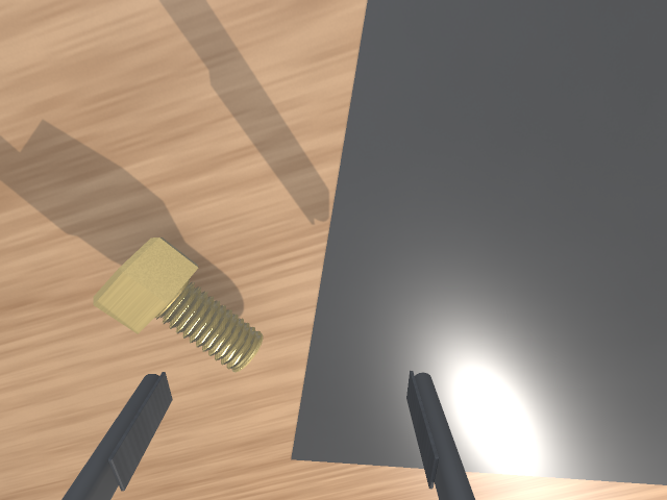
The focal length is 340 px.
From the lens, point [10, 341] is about 15.7 centimetres away.
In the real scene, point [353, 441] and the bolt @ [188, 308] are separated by 12.9 centimetres, point to point.
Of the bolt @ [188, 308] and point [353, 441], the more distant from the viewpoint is point [353, 441].
